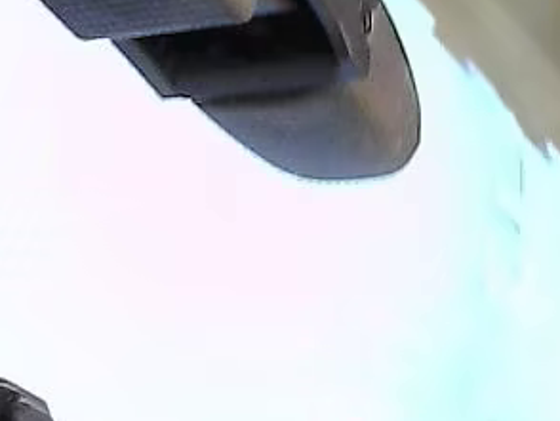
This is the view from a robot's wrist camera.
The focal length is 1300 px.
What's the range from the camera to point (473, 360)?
0.467 metres

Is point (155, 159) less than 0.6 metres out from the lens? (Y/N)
Y

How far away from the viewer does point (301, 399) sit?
0.386 metres

